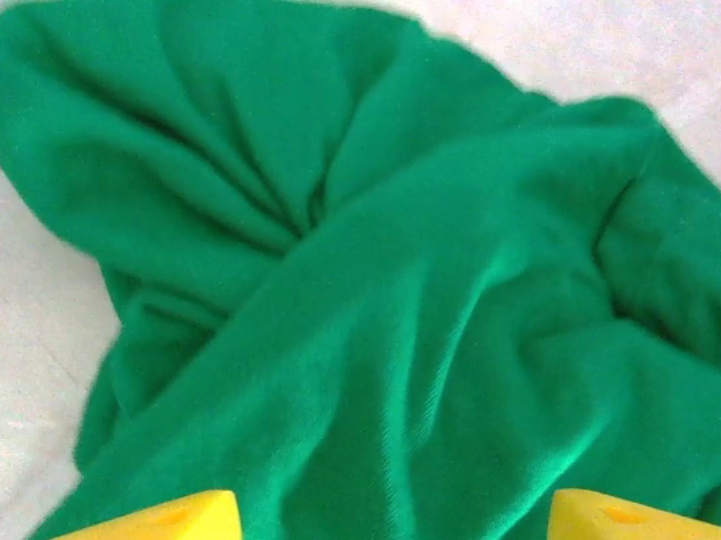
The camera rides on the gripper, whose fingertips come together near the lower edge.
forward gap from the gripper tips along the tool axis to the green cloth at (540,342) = 1.9 in
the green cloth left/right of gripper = right
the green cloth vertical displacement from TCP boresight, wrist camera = up: 0.4 in
